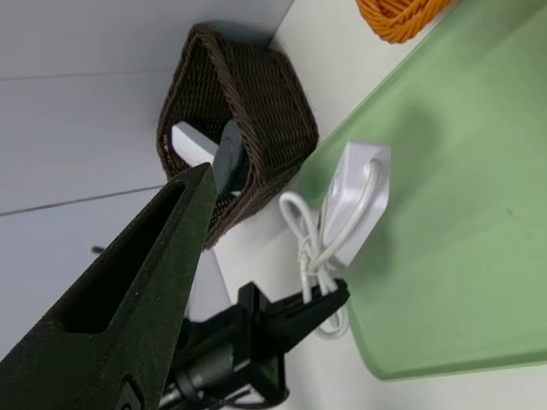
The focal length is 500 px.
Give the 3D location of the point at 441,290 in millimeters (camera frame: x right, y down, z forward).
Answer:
(153, 79, 440)

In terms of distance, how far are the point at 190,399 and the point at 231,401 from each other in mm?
32

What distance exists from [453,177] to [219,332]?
0.749 feet

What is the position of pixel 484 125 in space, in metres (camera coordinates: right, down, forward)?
(0.161, -0.061, 0.363)

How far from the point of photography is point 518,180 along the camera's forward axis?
0.34 metres

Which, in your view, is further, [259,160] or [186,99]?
[186,99]

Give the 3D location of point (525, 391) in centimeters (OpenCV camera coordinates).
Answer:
(20.2, 15.2, 37.5)

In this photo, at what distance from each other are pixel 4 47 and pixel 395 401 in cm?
53.7

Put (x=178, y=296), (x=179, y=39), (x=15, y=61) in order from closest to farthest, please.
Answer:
(x=178, y=296) < (x=15, y=61) < (x=179, y=39)

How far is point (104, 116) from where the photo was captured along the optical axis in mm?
709

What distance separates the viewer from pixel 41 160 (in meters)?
0.77

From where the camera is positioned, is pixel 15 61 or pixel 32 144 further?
pixel 32 144

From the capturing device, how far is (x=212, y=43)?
0.54 meters

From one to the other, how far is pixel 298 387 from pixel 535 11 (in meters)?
0.64

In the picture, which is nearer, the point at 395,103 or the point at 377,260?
the point at 395,103

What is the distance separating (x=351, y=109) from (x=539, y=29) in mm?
230

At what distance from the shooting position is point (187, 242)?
0.370ft

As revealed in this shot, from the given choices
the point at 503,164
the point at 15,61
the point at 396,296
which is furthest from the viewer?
the point at 15,61

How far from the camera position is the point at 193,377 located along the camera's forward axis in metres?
0.41

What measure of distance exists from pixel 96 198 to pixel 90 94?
354 millimetres

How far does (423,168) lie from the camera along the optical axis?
431 mm

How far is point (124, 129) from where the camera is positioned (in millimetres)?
758

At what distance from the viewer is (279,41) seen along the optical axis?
618 millimetres
